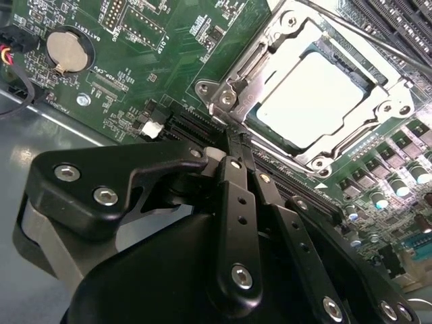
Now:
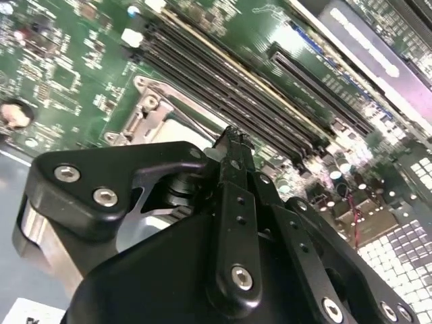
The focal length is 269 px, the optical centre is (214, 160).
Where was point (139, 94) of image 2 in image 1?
[270, 12]
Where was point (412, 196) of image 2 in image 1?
out of view
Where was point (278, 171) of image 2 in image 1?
out of view
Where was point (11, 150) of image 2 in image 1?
[53, 111]
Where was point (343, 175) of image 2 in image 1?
out of view
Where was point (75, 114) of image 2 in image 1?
[158, 51]
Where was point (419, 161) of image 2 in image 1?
out of view
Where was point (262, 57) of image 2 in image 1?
out of view
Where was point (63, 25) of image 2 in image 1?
out of view
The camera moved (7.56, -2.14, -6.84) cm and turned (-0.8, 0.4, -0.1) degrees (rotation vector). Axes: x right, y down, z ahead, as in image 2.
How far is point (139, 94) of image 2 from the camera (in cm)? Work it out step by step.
In image 1: (270, 12)
Lens distortion: small
Without the rotation = (270, 12) rotated by (0.8, -0.4, 0.1) degrees = (269, 7)
Shift in x = 269 − 139 = 130 px
Pixels from centre = 269 − 214 = 55 px
Depth = (focal length × move right − pixels from centre × move ahead) ÷ shift = (269 × 7.56 − 55 × (-6.84)) ÷ 130 = (2033.64 − (-376.2)) ÷ 130 = 2409.84 ÷ 130 = 18.5 cm
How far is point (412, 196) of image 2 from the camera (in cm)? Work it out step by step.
In image 1: out of view, so can't triangulate
Estimated depth ≈ 19.9 cm
